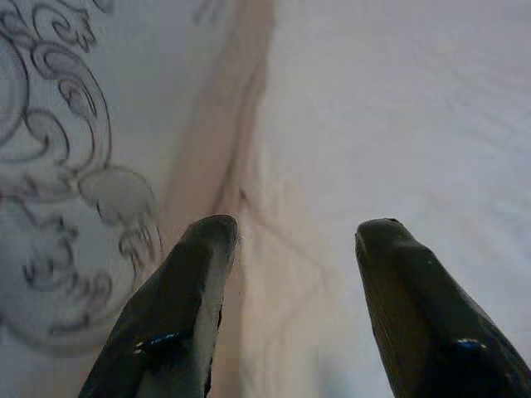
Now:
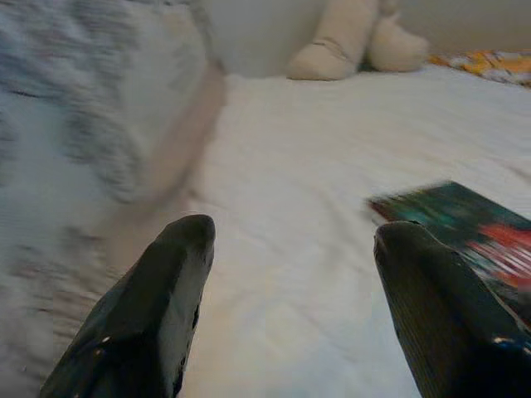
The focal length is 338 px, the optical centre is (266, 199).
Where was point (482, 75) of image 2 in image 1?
out of view
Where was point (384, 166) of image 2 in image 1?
out of view
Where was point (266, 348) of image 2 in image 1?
out of view
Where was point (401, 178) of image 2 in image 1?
out of view
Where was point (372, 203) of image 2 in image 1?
out of view
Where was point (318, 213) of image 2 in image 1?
out of view
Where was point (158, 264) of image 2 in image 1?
on the gripper
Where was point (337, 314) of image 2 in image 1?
out of view
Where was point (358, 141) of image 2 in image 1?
out of view
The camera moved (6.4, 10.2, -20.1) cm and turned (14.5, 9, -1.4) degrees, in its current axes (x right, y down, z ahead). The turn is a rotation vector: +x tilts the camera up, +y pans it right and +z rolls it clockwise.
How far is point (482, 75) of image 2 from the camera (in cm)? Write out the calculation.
Same point in image 1: out of view, so can't triangulate
Depth by eye ≈ 90.3 cm
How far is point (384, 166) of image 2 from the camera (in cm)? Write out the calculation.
Same point in image 1: out of view, so can't triangulate
Depth by eye ≈ 49.1 cm
